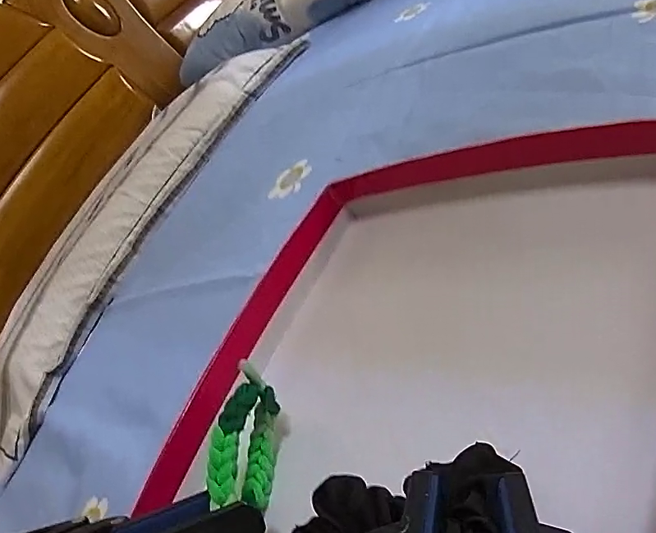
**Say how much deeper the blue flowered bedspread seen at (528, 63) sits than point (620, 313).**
The blue flowered bedspread seen at (528, 63) is 16.6 cm farther back.

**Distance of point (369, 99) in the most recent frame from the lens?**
Somewhere near 43.9 cm.

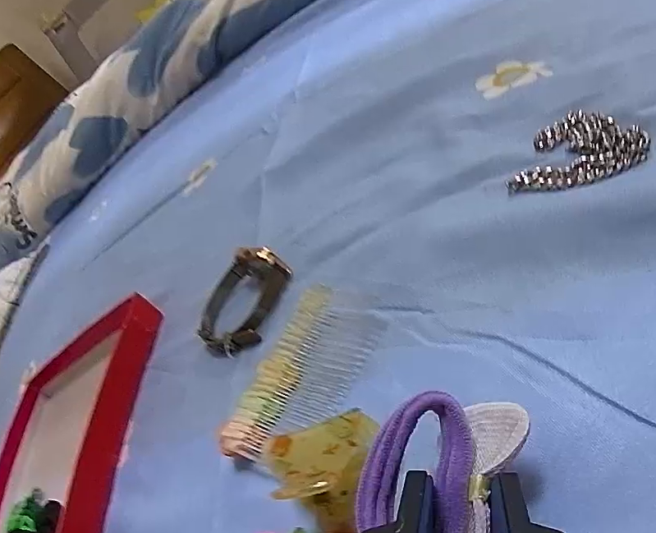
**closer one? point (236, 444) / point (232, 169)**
Point (236, 444) is the nearer one.

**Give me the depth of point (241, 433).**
Depth: 20.2 cm.

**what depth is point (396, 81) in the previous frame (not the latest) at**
I'd say 43.1 cm.

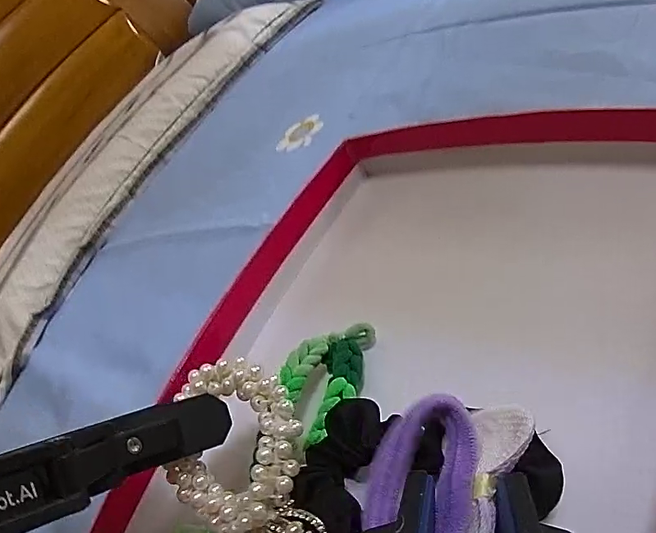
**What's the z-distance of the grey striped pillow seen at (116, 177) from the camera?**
Close to 59.6 cm.

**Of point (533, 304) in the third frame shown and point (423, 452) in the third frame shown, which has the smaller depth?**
Point (423, 452) in the third frame shown.

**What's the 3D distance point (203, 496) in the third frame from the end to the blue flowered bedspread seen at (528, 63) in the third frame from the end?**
Around 32.7 cm, point to point.

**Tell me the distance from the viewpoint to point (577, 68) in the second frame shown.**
About 25.5 cm.

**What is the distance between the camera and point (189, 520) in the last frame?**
The depth is 19.1 cm.

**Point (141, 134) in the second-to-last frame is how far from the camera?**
That's 92.7 cm.

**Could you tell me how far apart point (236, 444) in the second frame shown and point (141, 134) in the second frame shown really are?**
roughly 86.8 cm

